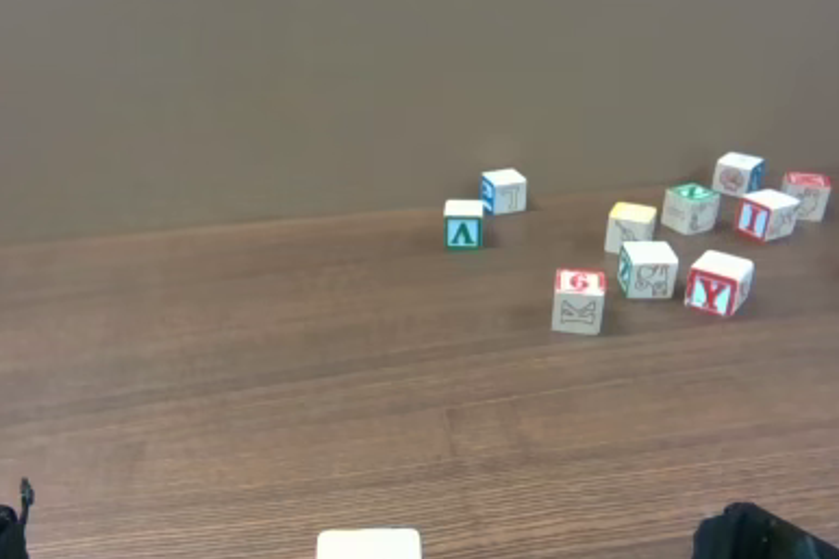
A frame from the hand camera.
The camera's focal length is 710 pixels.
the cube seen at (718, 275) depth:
449 millimeters.
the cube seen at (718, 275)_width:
37 millimeters.
